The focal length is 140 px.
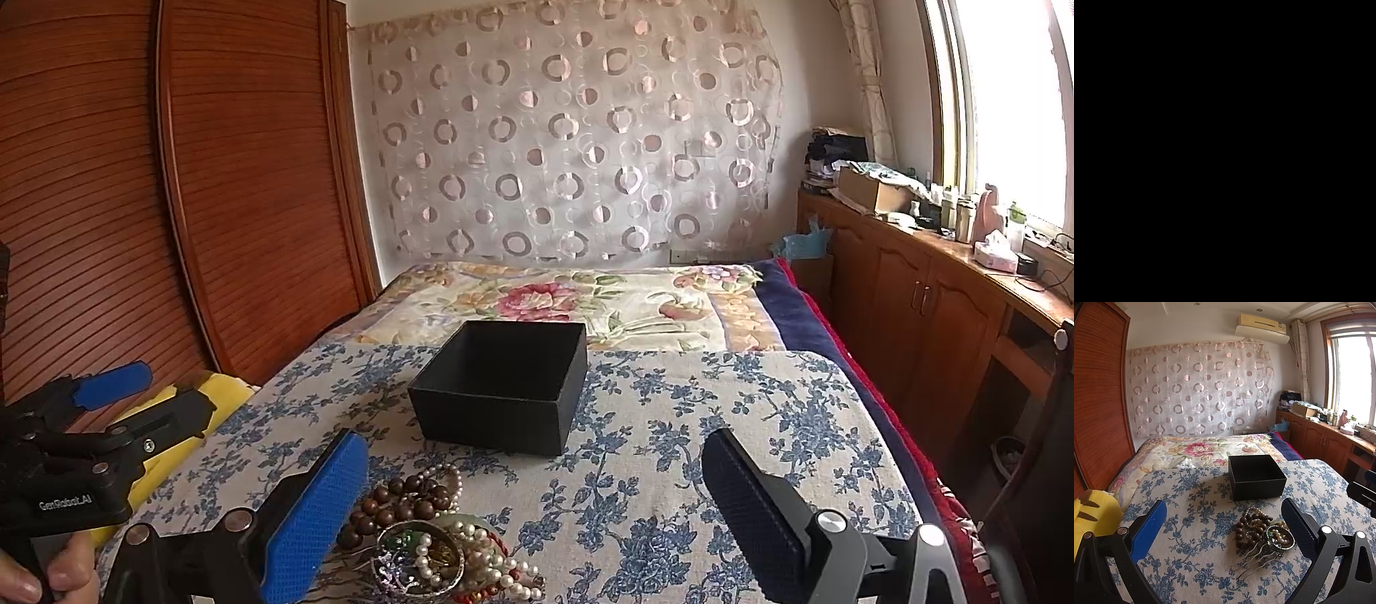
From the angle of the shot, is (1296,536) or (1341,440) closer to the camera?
(1296,536)

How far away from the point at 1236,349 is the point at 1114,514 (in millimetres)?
2379

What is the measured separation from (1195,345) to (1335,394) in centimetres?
218.9

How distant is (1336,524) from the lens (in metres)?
0.229

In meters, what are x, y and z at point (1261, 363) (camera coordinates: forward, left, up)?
(1.914, -0.571, 1.445)

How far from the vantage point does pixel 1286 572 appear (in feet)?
0.526

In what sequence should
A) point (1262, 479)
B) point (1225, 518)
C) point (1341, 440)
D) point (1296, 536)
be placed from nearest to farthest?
point (1296, 536), point (1225, 518), point (1262, 479), point (1341, 440)

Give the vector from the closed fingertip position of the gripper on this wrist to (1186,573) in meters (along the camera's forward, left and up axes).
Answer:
(0.037, 0.062, -0.154)

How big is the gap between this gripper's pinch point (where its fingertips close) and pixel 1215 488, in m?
0.253

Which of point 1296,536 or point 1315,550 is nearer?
point 1315,550

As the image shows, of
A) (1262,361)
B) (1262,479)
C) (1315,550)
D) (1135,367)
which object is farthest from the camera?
(1262,361)

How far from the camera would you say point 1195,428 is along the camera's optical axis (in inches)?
86.64

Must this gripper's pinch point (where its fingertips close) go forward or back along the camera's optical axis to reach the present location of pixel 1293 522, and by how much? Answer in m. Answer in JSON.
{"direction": "back", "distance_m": 0.043}

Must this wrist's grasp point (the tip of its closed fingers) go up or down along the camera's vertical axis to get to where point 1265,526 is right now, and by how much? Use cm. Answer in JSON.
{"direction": "down", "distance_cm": 9.2}

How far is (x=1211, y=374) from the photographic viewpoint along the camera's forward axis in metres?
1.901

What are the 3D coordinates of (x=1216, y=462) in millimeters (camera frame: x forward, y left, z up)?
(1065, 61, -68)

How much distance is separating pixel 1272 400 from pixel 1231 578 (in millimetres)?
2455

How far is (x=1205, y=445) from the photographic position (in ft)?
4.470

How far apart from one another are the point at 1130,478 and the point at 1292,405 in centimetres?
226.6

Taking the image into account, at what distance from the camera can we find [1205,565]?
0.601 feet

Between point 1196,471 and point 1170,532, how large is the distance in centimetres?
22.9

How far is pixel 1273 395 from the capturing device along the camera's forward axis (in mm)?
2180

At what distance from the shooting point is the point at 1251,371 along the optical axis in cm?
195.4

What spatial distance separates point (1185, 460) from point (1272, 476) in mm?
800

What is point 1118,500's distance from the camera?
1.816 ft

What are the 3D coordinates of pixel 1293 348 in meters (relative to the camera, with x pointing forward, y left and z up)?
(1.831, -1.216, 1.889)

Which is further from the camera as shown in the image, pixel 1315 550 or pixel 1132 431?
pixel 1132 431
